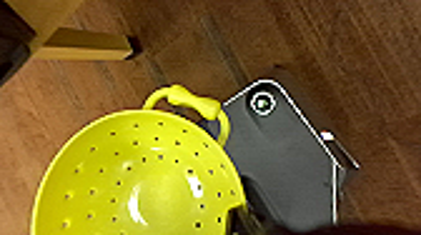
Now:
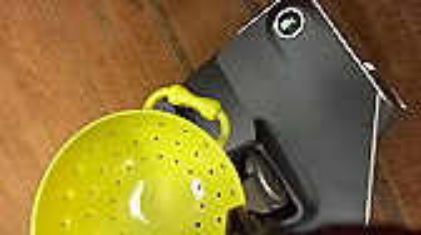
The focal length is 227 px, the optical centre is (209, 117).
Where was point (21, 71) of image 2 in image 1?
[21, 113]
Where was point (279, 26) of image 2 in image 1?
[255, 104]
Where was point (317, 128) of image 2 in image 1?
[289, 186]
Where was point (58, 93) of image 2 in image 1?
[58, 135]
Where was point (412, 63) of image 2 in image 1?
[367, 121]
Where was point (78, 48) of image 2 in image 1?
[80, 96]
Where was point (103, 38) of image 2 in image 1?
[104, 88]
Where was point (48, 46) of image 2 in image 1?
[51, 92]
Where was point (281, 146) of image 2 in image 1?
[263, 200]
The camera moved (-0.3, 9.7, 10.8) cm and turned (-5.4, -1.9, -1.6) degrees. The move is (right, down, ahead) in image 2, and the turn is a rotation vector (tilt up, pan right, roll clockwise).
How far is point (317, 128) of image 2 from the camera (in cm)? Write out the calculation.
In image 1: (289, 186)
Lens distortion: small
With the camera's turn undone = (289, 186) rotated by (5.4, 1.9, 1.6) degrees = (294, 166)
Shift in y = 166 - 128 = 38 px
Pixels from centre = 166 - 117 = 49 px
Depth = (focal length * move down - pixels from centre * move ahead) / shift = (227 * 9.7 - 49 * 10.8) / 38 = (2201.9 - 529.2) / 38 = 1672.7 / 38 = 44.0 cm
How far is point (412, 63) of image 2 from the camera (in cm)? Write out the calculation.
In image 1: (367, 121)
Lens distortion: small
With the camera's turn undone = (367, 121) rotated by (5.4, 1.9, 1.6) degrees = (379, 104)
Shift in y = 104 - 63 = 41 px
Pixels from centre = 104 - 117 = -13 px
Depth = (focal length * move down - pixels from centre * move ahead) / shift = (227 * 9.7 - (-13) * 10.8) / 41 = (2201.9 - (-140.4)) / 41 = 2342.3 / 41 = 57.1 cm
